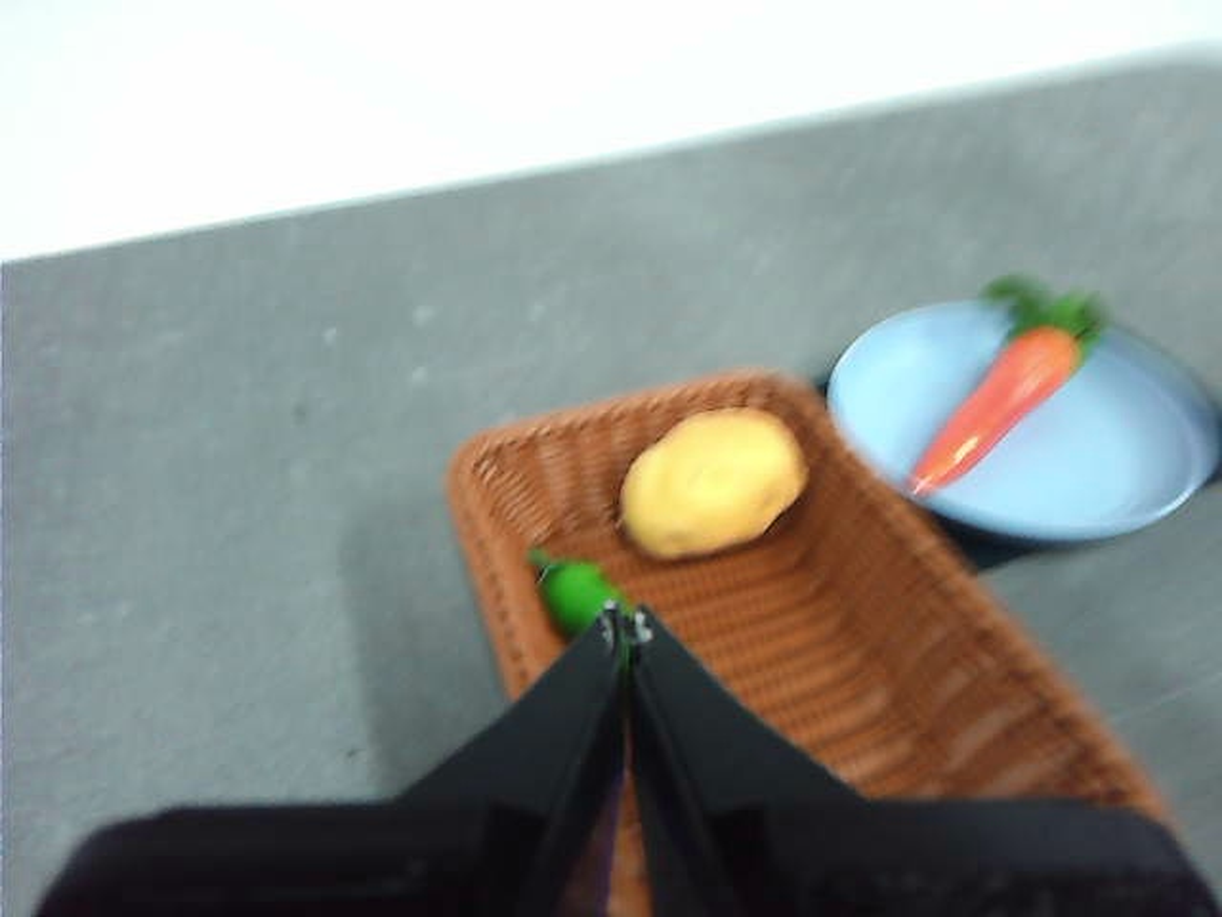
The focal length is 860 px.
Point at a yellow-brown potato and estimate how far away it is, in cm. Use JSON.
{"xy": [711, 486], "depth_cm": 39.7}
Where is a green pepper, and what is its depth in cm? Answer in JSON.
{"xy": [575, 591], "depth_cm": 38.3}
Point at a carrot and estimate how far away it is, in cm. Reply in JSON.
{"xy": [1054, 333], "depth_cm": 53.2}
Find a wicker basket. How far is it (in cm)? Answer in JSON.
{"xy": [846, 625], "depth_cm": 40.4}
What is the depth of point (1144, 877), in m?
0.051
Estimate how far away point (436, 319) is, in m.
0.617
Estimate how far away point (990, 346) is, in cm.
57.0
